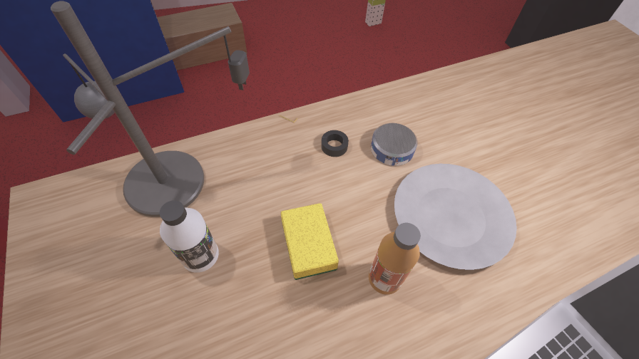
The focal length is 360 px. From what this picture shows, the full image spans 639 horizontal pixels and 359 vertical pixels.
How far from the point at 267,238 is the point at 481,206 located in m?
0.375

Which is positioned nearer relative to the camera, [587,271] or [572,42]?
[587,271]

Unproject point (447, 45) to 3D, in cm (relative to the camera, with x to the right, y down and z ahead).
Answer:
(83.5, -87.7, 235.0)

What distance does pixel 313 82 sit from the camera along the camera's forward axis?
2.117 meters

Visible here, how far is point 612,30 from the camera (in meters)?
0.953

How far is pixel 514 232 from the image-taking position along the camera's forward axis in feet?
1.932

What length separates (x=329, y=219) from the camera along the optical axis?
0.616 metres

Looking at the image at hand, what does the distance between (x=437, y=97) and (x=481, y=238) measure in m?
0.342

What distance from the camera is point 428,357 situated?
0.499m

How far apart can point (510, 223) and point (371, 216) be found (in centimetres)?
23.0

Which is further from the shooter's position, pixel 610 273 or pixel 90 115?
pixel 90 115

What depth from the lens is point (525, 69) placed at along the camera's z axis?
2.805 ft

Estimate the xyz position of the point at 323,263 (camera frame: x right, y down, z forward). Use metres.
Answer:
(0.006, 0.126, 0.535)

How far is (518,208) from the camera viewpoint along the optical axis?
638mm

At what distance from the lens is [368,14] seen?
2400 millimetres

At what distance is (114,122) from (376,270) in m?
1.871

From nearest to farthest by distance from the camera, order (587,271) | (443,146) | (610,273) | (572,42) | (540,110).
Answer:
1. (610,273)
2. (587,271)
3. (443,146)
4. (540,110)
5. (572,42)

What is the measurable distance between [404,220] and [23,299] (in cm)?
59.0

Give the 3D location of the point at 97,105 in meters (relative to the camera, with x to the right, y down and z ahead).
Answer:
(-0.379, -0.127, 0.615)

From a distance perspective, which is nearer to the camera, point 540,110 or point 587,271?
point 587,271

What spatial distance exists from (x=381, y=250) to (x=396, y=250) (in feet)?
0.089

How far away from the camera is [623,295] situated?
1.556ft

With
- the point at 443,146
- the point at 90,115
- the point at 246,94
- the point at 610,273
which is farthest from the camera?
the point at 246,94
